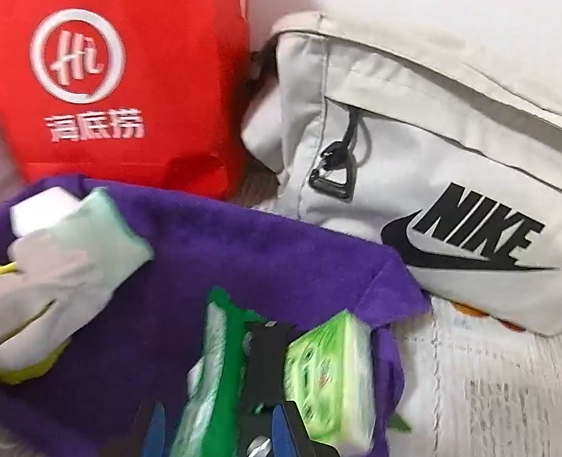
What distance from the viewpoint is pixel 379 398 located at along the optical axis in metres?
0.185

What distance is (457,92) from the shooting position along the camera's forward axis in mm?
227

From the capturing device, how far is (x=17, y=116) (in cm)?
29.3

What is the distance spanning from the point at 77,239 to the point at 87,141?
0.382ft

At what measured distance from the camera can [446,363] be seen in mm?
243

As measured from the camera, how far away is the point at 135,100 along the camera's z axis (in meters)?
0.281

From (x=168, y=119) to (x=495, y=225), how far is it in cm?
25.3

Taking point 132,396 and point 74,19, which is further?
point 74,19

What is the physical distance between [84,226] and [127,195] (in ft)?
0.232

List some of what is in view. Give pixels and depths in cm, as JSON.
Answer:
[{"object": "green wipes pack", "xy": [211, 407], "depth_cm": 17.6}, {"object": "green cuff", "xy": [114, 234], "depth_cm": 26.0}, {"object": "purple towel", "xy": [248, 276], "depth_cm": 28.5}, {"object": "red paper bag", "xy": [117, 51], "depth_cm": 25.4}, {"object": "grey Nike pouch", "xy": [455, 182], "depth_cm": 23.6}, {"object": "green tissue pack", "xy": [330, 389], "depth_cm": 17.0}]

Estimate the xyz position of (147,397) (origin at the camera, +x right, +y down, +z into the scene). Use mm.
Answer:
(-78, 98, 202)

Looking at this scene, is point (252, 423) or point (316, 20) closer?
point (252, 423)

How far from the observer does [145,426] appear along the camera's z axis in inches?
3.37

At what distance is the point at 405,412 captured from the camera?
211 millimetres

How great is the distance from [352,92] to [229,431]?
0.712 feet

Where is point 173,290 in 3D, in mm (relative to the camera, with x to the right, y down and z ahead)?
(-78, 44, 269)

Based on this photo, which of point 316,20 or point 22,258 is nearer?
point 22,258

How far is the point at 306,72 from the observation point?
25.5 cm
